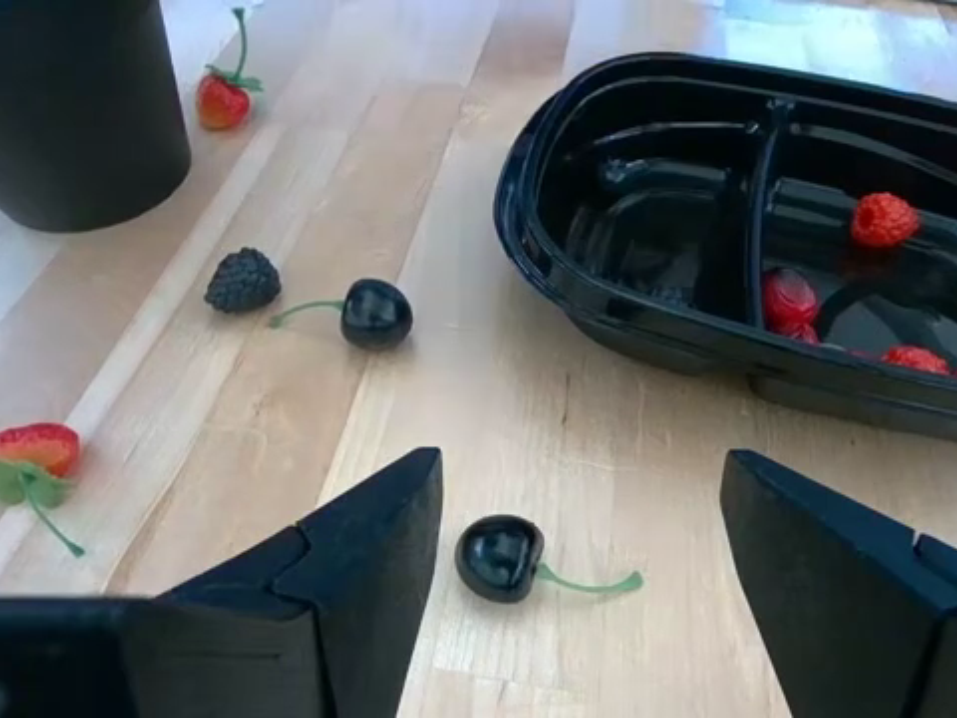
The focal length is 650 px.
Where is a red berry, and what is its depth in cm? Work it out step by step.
Pixel: (884, 226)
Edges: (885, 194), (885, 248)
Apparent span = 248 − 194 = 54 px
Physical span ≈ 2.3 cm
Depth = focal length × physical span / apparent span = 650 × 2.3 / 54 = 27.7 cm
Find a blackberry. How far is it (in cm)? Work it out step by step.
Pixel: (246, 288)
Edges: (218, 309), (267, 259)
Apparent span = √((267 − 218)² + (309 − 259)²) = 70 px
Physical span ≈ 2.6 cm
Depth = focal length × physical span / apparent span = 650 × 2.6 / 70 = 24.1 cm
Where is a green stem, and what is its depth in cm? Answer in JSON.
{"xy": [631, 585], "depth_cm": 19.5}
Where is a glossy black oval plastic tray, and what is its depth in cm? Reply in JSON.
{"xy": [692, 166], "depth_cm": 29.6}
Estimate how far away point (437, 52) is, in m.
0.361
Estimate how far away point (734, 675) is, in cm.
18.2
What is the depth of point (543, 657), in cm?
18.2
